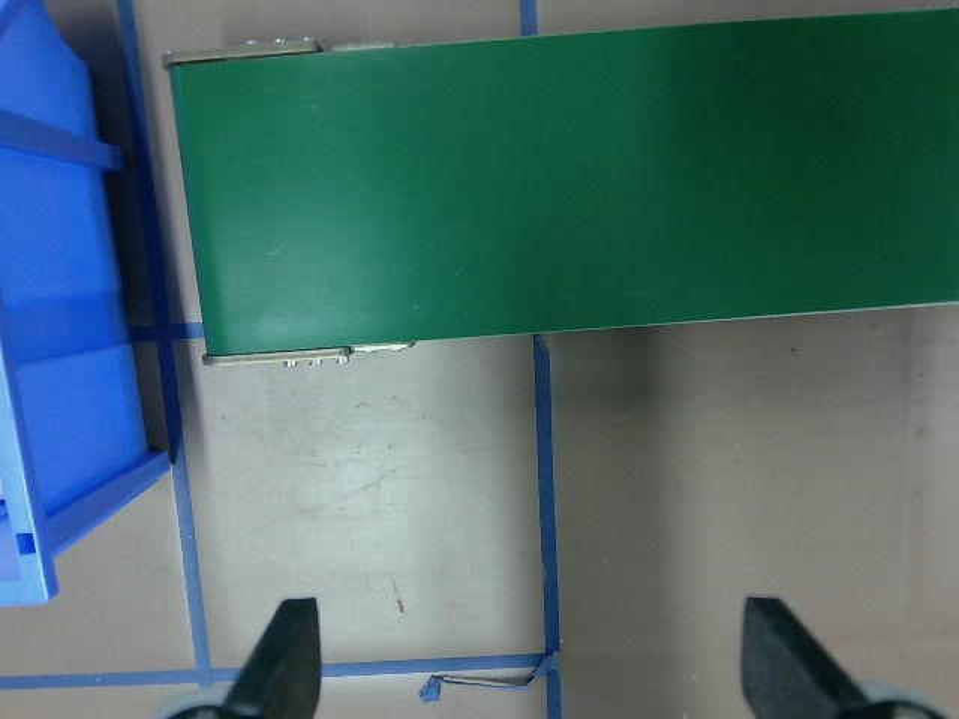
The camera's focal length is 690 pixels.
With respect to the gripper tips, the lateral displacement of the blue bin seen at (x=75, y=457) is 9.1 inches left.
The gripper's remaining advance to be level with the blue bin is 8.1 inches.
